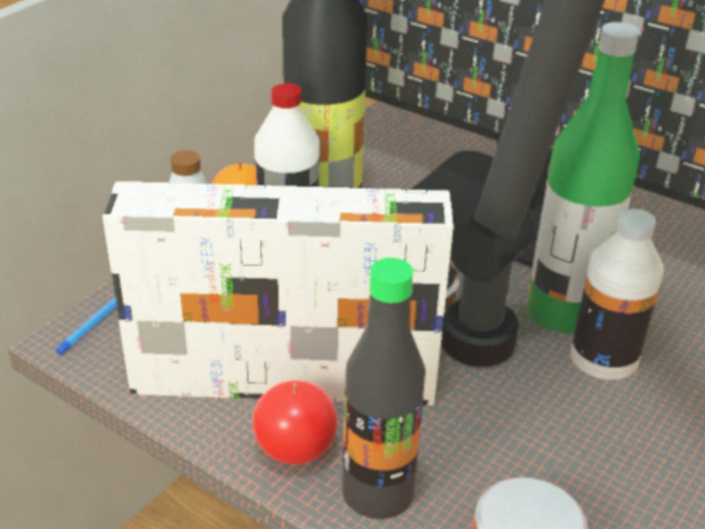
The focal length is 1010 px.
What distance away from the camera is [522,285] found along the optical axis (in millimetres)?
1066

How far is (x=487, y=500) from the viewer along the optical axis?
0.788 m

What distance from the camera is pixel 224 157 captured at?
1646 mm

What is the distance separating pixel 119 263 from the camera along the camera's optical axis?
82.9 cm

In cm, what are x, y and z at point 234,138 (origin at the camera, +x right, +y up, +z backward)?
(-19.3, 20.6, -165.0)

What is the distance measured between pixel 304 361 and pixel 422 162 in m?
0.448

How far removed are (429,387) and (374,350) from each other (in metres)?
0.195

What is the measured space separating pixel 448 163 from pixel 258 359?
45.5cm

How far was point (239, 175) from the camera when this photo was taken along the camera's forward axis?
3.637 feet

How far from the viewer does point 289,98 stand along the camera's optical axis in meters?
0.996

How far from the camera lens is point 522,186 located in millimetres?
846

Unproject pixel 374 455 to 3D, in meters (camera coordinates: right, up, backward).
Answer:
(0.017, -0.146, -0.769)

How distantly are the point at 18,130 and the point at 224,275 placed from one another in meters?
0.561

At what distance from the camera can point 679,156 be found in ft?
3.339

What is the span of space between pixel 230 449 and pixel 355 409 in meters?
0.168

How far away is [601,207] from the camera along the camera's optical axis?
0.916 metres

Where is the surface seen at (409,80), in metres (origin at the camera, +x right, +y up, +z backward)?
(0.064, 0.210, -1.162)
